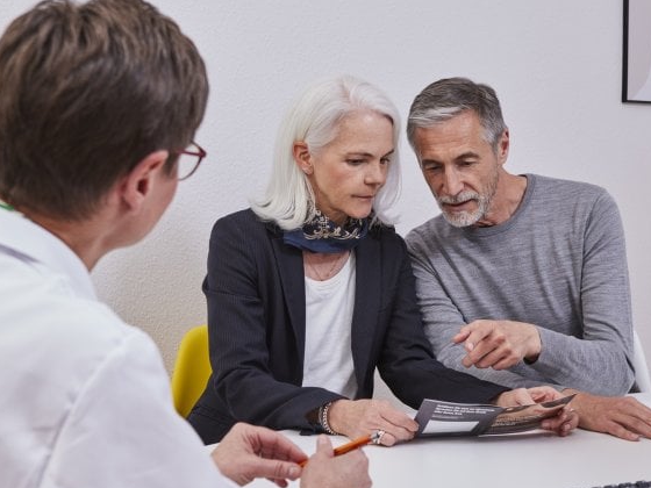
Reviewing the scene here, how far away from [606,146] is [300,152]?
4.92ft

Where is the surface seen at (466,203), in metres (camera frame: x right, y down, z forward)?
(0.36, -0.10, 2.00)

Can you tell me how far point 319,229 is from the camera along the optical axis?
1.91 meters

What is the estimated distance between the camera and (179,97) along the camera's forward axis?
848mm

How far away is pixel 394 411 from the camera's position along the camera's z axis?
1.45m

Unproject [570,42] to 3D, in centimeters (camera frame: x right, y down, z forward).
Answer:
(89, -73, 285)

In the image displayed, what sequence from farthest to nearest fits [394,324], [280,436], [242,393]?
[394,324] > [242,393] > [280,436]

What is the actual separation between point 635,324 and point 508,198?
51.0 inches

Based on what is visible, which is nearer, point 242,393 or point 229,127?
point 242,393

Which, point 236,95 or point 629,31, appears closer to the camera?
point 236,95

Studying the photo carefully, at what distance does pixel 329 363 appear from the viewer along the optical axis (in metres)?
1.91

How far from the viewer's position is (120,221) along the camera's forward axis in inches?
35.2

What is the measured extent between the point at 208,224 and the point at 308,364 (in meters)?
0.63

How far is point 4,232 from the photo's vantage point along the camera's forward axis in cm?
76

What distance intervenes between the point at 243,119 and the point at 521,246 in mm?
888

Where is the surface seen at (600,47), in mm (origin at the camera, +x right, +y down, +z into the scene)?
(1022, -732, 2903)

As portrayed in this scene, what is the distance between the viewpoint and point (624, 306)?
1.89 meters

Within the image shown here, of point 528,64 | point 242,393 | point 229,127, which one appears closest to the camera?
point 242,393

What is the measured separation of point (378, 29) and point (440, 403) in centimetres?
151

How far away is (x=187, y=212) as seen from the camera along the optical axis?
2.29 m

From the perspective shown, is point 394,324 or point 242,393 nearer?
point 242,393

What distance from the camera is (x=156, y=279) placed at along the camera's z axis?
7.47 feet

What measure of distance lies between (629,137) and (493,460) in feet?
6.65
